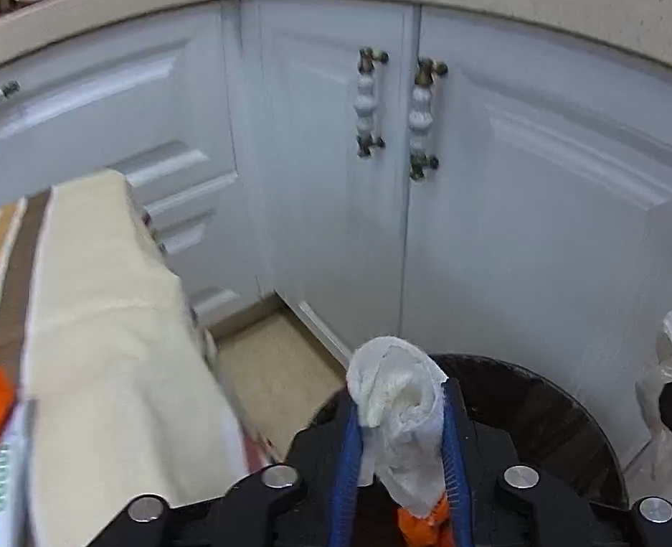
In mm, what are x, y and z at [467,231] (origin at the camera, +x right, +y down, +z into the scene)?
(127, -41, 415)

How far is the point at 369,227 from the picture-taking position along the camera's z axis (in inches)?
21.87

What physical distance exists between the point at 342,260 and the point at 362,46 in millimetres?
326

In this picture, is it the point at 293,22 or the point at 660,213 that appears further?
the point at 293,22

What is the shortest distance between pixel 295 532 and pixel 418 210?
1.389 feet

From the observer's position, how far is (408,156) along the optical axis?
0.437 metres

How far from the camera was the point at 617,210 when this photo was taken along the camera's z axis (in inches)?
10.66

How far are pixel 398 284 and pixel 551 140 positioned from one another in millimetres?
297

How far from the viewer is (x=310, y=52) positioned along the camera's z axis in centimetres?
50.5

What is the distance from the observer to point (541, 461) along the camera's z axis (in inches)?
13.86

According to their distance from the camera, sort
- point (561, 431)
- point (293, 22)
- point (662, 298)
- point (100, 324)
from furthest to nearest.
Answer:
point (293, 22) → point (561, 431) → point (662, 298) → point (100, 324)

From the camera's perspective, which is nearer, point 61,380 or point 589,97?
point 61,380

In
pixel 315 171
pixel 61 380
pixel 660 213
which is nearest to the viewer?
pixel 61 380

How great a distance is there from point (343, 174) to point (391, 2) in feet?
0.779

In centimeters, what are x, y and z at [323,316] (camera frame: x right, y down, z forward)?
(-2.5, 8.1, 83.7)

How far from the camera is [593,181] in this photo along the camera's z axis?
0.917 feet

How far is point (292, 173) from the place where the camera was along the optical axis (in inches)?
26.70

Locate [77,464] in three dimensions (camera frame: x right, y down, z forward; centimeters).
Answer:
(-10.8, 7.5, 14.6)

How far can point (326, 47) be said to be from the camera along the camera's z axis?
0.474 metres

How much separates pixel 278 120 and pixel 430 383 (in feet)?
1.960

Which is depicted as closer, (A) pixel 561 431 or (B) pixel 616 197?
(B) pixel 616 197

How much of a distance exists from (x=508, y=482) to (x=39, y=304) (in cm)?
26.3

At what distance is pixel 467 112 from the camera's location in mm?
355
